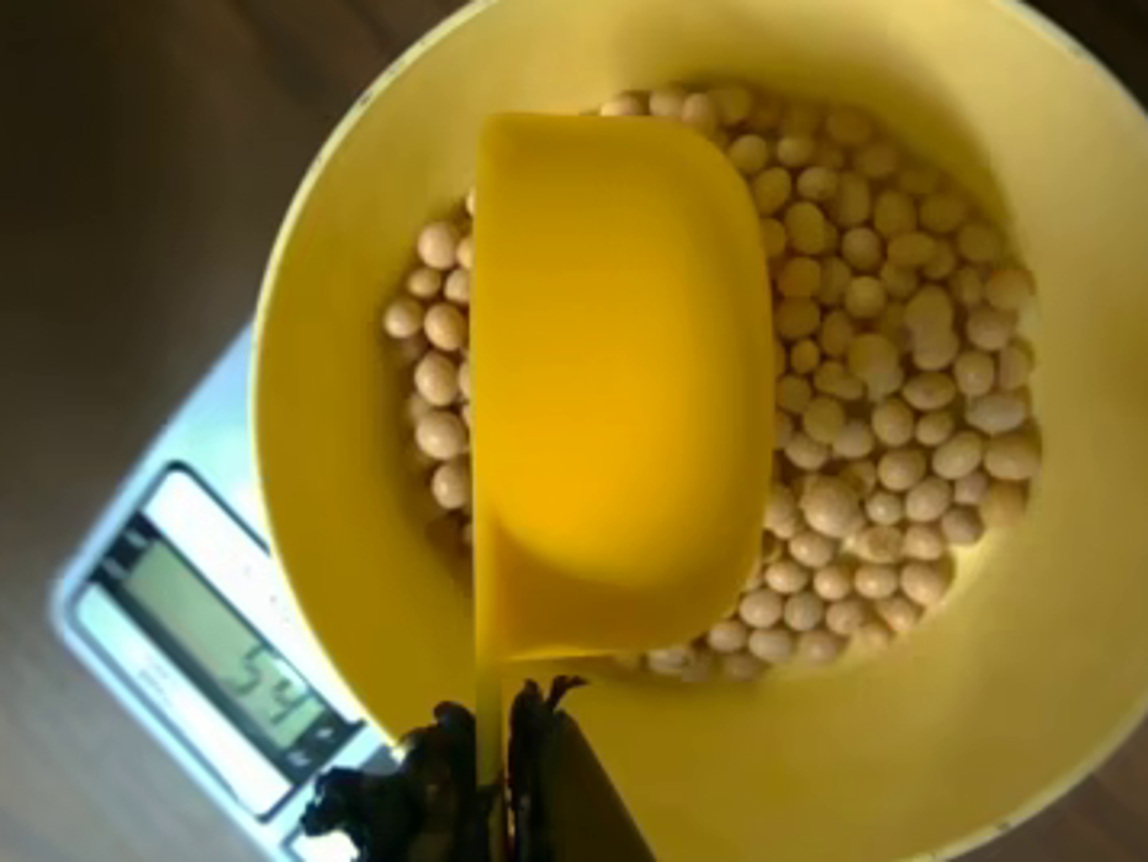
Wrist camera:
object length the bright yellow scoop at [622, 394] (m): 0.055
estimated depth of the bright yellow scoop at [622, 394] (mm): 100
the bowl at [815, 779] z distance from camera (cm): 14.4
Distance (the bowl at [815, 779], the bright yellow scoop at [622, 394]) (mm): 76
